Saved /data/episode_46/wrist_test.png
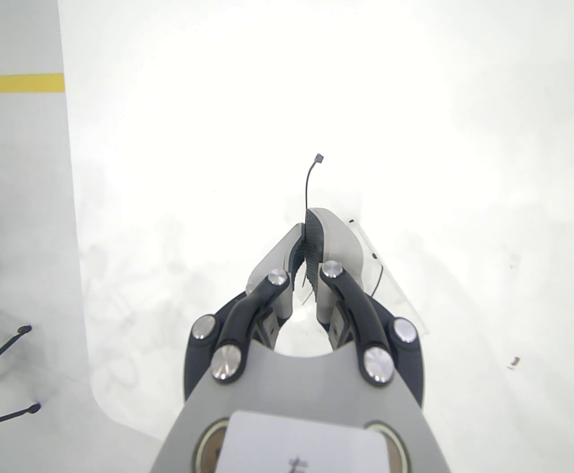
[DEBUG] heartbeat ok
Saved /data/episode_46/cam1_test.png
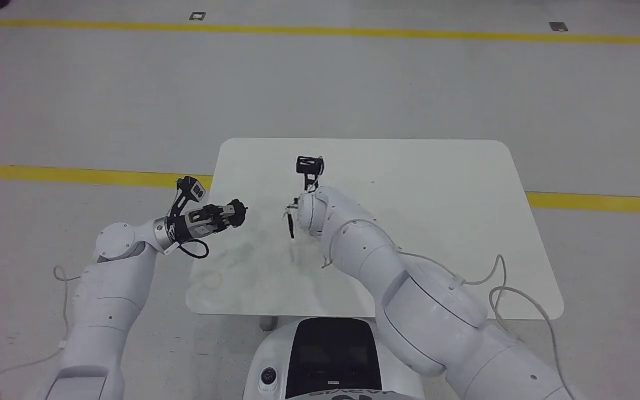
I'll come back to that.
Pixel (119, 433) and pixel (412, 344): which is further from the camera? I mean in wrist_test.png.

pixel (119, 433)

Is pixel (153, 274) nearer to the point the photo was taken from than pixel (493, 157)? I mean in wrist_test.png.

No

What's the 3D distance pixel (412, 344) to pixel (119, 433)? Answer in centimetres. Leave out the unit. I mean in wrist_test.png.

46

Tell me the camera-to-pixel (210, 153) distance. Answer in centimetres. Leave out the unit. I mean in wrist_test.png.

20

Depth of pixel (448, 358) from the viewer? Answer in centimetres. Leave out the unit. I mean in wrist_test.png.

17

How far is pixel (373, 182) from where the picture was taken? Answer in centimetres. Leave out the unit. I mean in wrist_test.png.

17

